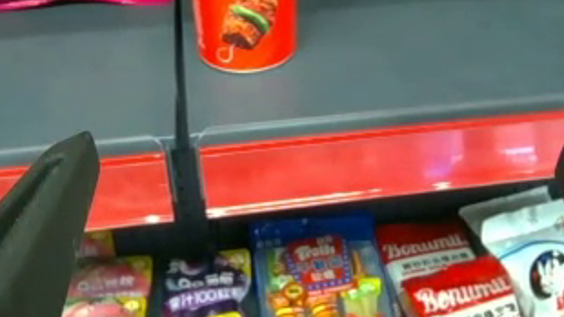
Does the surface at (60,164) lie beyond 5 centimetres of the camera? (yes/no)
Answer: yes
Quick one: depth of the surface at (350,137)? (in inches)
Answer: 12.8
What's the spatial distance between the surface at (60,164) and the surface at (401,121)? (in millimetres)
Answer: 246
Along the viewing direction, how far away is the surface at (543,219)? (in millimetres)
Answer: 737
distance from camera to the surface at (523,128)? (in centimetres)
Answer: 33.8
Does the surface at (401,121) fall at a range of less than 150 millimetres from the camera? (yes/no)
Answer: no
